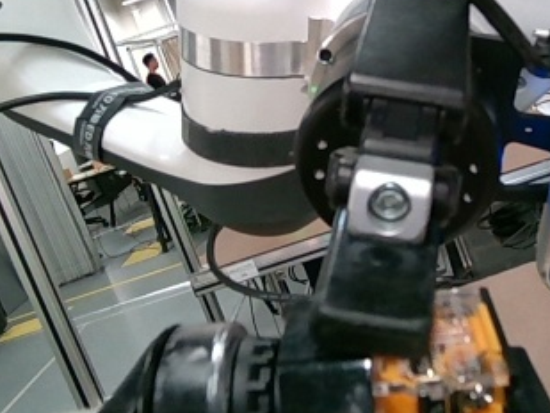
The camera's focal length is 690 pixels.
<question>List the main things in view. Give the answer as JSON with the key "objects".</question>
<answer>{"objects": ["white robot arm", "black gripper parts", "silver bolt", "black cables", "metal frame", "orange and clear component", "person", "chair", "floor with markings"]}</answer>
<question>Measure the spot @ (442, 403) to the surface at (463, 75), straight line. In centimeters, please.</question>
<answer>~8.7 centimeters</answer>
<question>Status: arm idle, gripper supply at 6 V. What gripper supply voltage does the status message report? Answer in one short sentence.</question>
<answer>The gripper supply is at 6 V.</answer>
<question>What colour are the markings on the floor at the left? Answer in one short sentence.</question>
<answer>The wider floor markings are yellow.</answer>
<question>How much extra distance from the camera does the surface at (508, 77) have compared with the surface at (333, 287) (centimeters)?</question>
<answer>~8.6 centimeters</answer>
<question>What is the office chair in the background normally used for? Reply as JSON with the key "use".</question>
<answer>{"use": "sitting on"}</answer>
